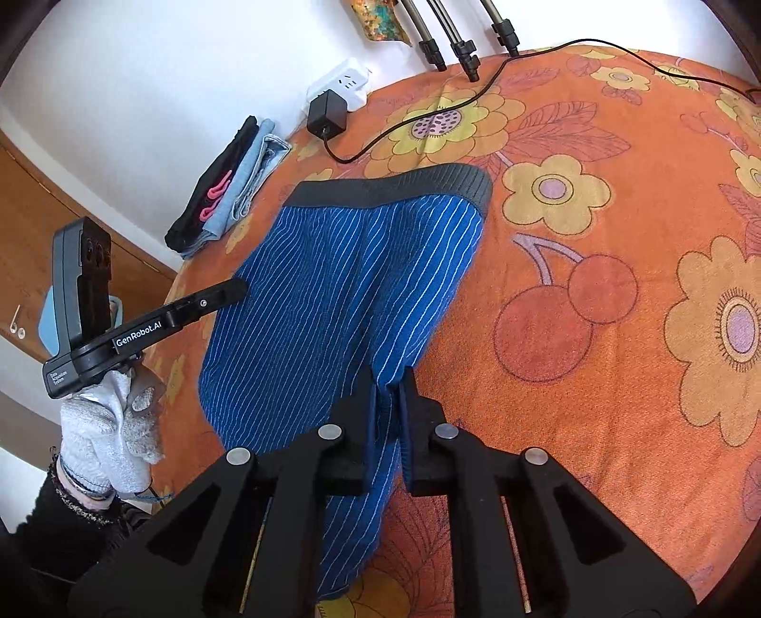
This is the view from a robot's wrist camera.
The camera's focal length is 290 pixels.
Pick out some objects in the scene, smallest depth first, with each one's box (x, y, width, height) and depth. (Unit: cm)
- folded blue jeans: [198, 164, 293, 434]; 18.1 cm
- white power strip: [304, 58, 67, 54]; 32.1 cm
- black power adapter: [307, 89, 41, 52]; 32.3 cm
- folded black clothing: [165, 116, 94, 136]; 38.1 cm
- folded blue jeans: [181, 119, 110, 141]; 44.0 cm

